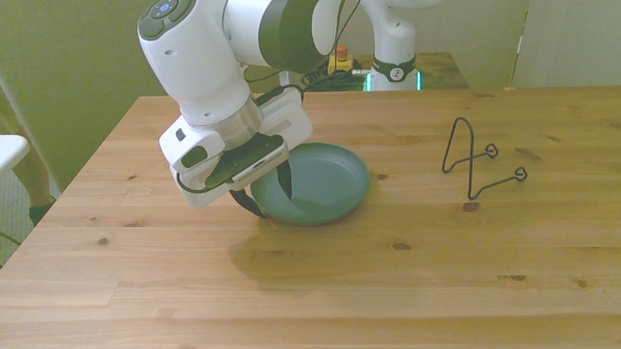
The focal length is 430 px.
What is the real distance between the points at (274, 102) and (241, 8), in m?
0.140
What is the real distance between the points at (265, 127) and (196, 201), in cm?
13.3
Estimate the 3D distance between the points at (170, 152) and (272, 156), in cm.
14.1
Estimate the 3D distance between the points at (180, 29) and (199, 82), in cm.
6.1
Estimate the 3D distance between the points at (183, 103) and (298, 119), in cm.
16.5
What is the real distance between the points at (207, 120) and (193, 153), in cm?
4.8
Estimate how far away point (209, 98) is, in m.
0.479
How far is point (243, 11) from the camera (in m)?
0.480
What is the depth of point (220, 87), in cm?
47.8
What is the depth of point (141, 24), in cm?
44.2
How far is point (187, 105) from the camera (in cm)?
48.8
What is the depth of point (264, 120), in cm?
56.5
